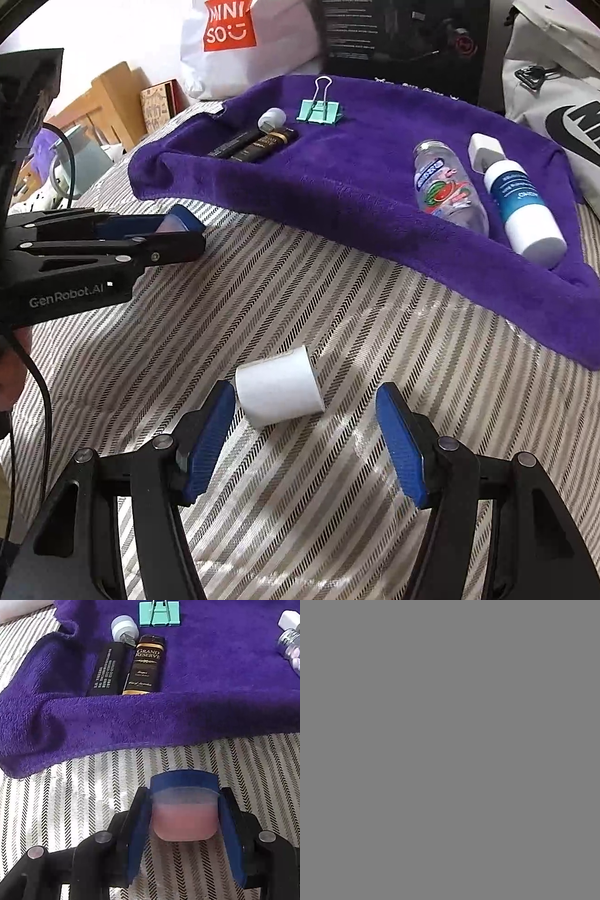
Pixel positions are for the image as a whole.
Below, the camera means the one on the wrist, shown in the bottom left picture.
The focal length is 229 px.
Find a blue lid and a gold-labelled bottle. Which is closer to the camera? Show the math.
Blue lid: at (184, 779), depth: about 11.0 cm
Gold-labelled bottle: at (147, 665), depth: about 16.7 cm
Depths: 11.0 < 16.7
Closer: blue lid
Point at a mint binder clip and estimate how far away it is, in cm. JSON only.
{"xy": [159, 613], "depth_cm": 20.8}
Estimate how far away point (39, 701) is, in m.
0.108
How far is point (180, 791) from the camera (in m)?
0.107
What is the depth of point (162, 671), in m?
0.178
